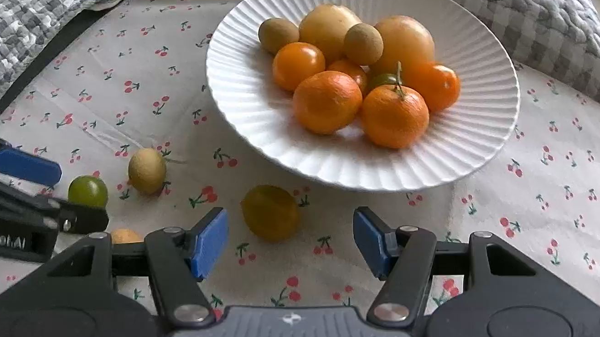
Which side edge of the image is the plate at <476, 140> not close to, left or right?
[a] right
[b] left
[b] left
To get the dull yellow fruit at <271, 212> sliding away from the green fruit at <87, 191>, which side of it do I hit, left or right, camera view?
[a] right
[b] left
[b] left
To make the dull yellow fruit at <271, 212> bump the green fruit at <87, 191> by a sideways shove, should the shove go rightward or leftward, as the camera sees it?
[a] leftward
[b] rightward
[a] leftward
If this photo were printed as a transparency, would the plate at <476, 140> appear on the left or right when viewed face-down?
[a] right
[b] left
[b] left
